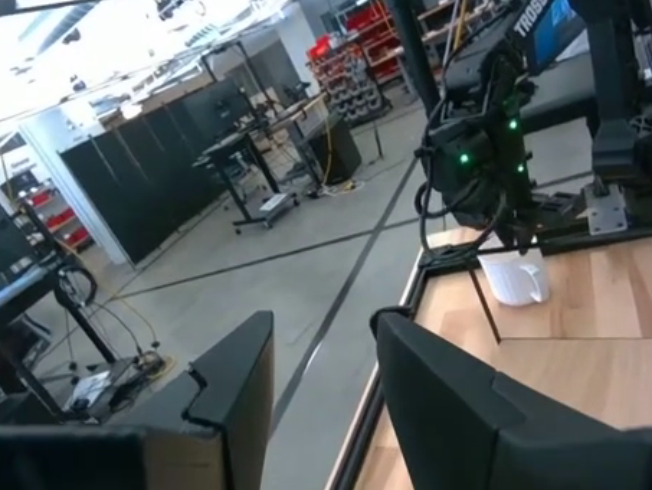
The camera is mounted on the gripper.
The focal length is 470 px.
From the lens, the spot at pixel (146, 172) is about 5.19 m away.
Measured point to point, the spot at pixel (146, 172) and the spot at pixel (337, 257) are 3.02 m apart.
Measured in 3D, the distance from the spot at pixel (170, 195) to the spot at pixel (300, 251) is 2.47 m.
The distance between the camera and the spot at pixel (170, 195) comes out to 5.41 m.
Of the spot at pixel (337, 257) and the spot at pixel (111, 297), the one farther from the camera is the spot at pixel (111, 297).
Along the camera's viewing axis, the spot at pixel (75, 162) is 4.71 m out.
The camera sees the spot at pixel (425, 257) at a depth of 0.97 m.
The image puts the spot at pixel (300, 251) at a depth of 3.68 m.
